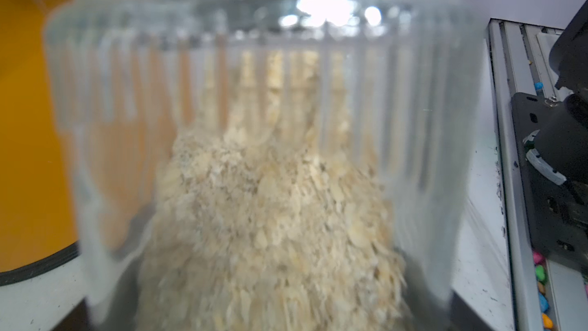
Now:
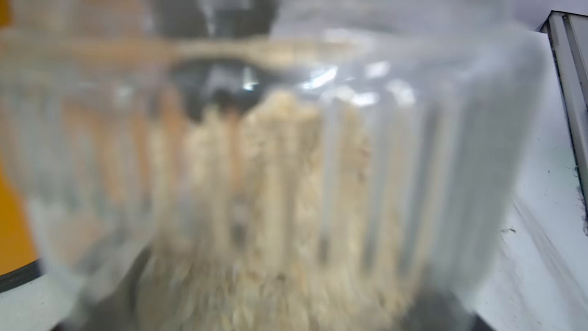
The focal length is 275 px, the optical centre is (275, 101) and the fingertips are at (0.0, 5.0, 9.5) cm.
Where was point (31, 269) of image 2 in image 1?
[63, 254]
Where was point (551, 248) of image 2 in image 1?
[472, 208]
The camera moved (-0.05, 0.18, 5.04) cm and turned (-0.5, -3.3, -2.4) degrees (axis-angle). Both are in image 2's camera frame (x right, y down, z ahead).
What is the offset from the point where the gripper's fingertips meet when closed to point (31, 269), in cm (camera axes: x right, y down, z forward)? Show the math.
Match in image 1: (63, 254)
Lens distortion: small
Without the rotation = (63, 254) rotated by (0.5, 3.3, 2.4) degrees = (82, 236)
Parallax in x = 82 - 31 = 51 px
Pixels from centre = 82 - 275 = -193 px
Depth = (focal length * move right - pixels from centre * move ahead) / parallax = (275 * (-0.05) - (-193) * 5.04) / 51 = (-13.75 - (-972.72)) / 51 = 958.97 / 51 = 18.8 cm
Right of the camera ~ -16.7 cm
Down from the camera ~ 10.8 cm
From the fingertips = (right, down, depth) - fingertips = (-16.7, 10.8, 18.8) - (0.0, 5.0, 9.5) = (-16.7, 5.8, 9.3) cm
Between the fingers? no
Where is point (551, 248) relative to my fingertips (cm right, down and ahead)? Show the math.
Match in image 1: (472, 208)
Lens distortion: small
Without the rotation = (472, 208) rotated by (0.5, 3.3, 2.4) degrees = (491, 219)
Parallax in x = 491 - 551 = -60 px
Pixels from centre = 491 - 275 = 216 px
Depth = (focal length * move right - pixels from centre * move ahead) / parallax = (275 * (-0.05) - 216 * 5.04) / (-60) = (-13.75 - 1088.64) / (-60) = -1102.39 / (-60) = 18.4 cm
Right of the camera ~ 18.6 cm
Down from the camera ~ 9.3 cm
From the fingertips = (right, down, depth) - fingertips = (18.6, 9.3, 18.4) - (0.0, 5.0, 9.5) = (18.6, 4.3, 8.9) cm
Between the fingers? no
